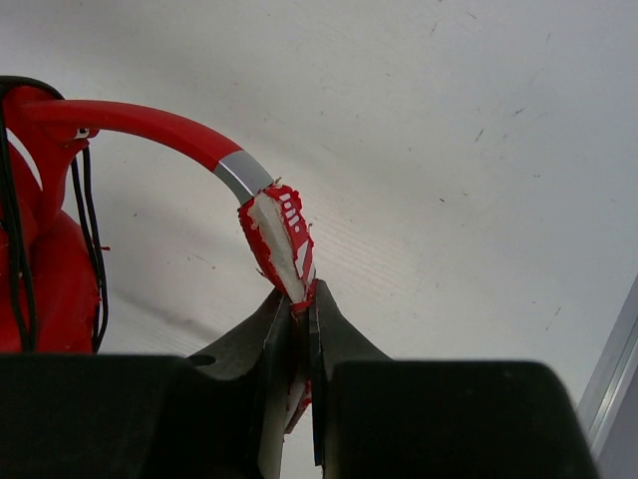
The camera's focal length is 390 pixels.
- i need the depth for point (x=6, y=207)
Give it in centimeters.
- The z-distance from the camera to point (x=6, y=207) is 13.3 centimeters.
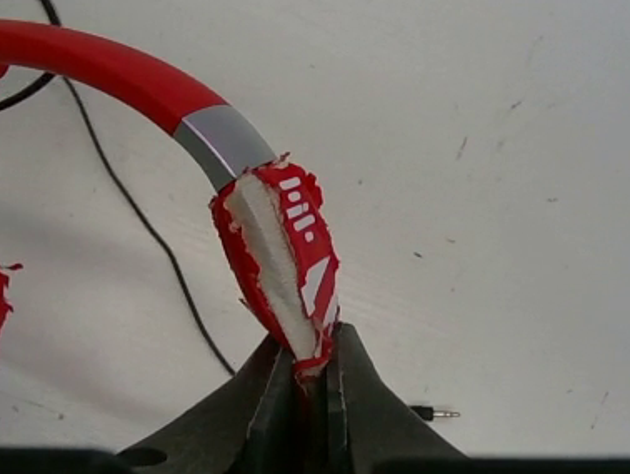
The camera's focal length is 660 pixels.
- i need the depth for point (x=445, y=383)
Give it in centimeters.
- The z-distance from the camera to point (x=445, y=383) is 35.8 centimeters.
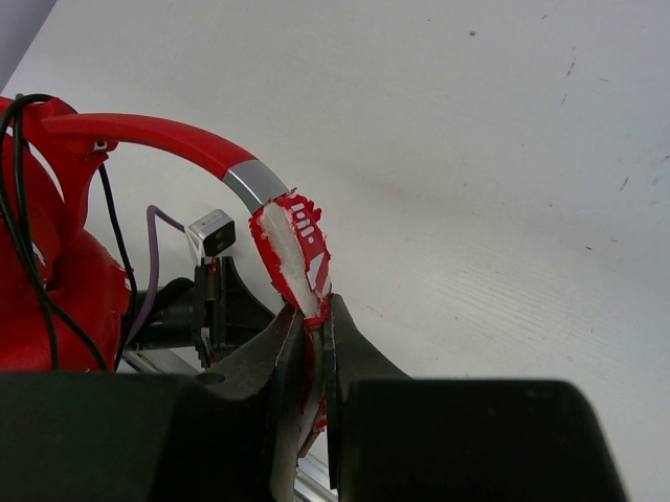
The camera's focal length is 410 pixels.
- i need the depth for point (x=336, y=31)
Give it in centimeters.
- The z-distance from the camera to point (x=336, y=31) is 51.4 centimeters.
